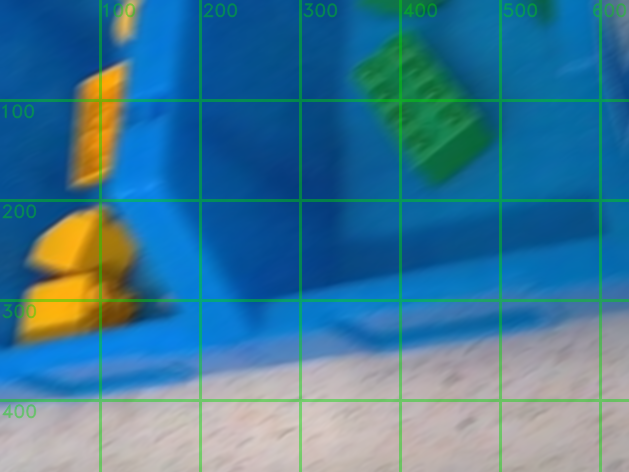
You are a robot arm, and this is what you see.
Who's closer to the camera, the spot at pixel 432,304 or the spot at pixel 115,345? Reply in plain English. I'd say the spot at pixel 432,304.
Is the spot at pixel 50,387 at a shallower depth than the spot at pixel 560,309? no
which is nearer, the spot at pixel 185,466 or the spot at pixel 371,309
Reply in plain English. That would be the spot at pixel 371,309.
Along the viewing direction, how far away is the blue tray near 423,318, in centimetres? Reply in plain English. About 29.3 centimeters.
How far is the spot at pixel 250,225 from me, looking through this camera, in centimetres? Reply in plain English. That's 32.0 centimeters.
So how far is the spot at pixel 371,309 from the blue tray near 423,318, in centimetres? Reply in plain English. Around 1.8 centimeters, point to point.
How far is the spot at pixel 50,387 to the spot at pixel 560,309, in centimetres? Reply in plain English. About 22.1 centimeters, straight-line.
